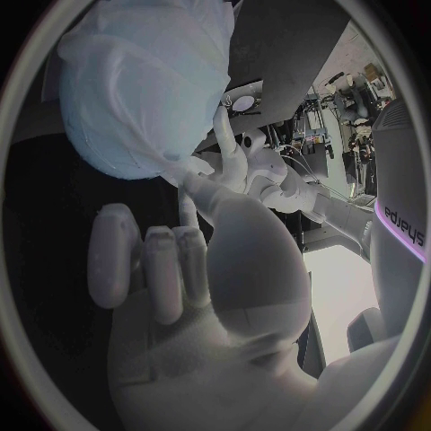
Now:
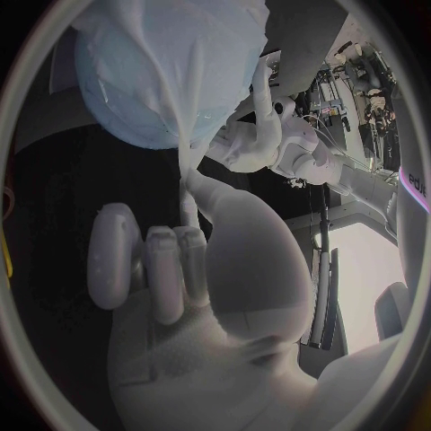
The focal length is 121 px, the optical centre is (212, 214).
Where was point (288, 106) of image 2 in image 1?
[257, 140]
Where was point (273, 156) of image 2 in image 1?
[240, 188]
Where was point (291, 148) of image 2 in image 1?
[258, 180]
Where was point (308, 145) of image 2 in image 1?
[275, 177]
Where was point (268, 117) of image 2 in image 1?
[231, 154]
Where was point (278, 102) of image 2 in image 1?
[247, 136]
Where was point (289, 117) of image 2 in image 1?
[258, 150]
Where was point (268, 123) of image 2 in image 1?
[232, 160]
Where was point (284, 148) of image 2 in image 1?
[250, 180]
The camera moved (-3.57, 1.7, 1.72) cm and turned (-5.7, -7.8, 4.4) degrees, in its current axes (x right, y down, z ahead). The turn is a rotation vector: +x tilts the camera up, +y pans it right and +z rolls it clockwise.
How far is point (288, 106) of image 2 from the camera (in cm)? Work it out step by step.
Match in image 1: (257, 140)
Lens distortion: too large to triangulate
Estimated depth: about 16.2 cm
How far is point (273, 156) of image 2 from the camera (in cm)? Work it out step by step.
Match in image 1: (240, 188)
Lens distortion: too large to triangulate
Estimated depth: about 20.7 cm
